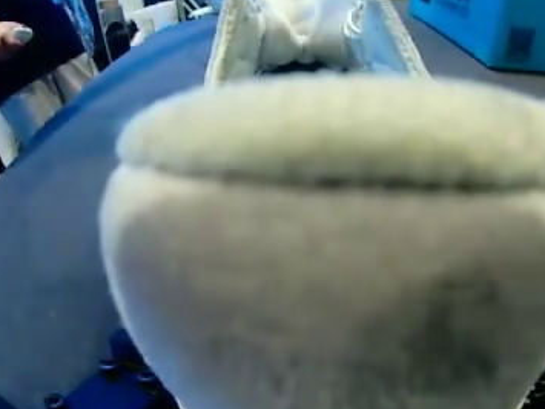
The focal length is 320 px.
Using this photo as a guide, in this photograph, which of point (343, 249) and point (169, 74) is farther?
point (169, 74)

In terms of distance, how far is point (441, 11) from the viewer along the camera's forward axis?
1.311ft

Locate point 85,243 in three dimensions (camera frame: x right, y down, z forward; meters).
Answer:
(-0.131, 0.027, 0.195)

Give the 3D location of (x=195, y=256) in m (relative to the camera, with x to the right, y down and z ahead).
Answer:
(-0.010, 0.007, 0.040)

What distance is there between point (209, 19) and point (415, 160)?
35.39 inches

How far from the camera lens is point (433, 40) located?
39.5 centimetres

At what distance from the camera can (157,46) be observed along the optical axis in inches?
24.03

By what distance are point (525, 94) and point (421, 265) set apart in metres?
0.35

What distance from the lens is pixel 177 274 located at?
4.2cm

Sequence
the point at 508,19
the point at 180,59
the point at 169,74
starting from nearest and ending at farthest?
the point at 508,19 < the point at 169,74 < the point at 180,59

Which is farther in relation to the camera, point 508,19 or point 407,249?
point 508,19

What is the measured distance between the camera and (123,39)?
3197 mm

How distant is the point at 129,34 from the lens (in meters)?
3.37

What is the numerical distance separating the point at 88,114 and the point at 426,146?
45.7 cm

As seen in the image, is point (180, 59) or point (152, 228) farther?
point (180, 59)

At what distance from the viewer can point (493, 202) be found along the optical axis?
0.03 metres

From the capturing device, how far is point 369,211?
0.04 metres

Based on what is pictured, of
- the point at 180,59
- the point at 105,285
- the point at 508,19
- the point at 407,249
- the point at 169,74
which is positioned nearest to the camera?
the point at 407,249

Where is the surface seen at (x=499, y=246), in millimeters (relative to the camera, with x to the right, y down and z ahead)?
(26, 5, 31)

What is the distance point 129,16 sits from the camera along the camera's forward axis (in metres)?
3.75

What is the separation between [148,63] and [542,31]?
0.61 metres

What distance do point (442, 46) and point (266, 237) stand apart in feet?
1.53
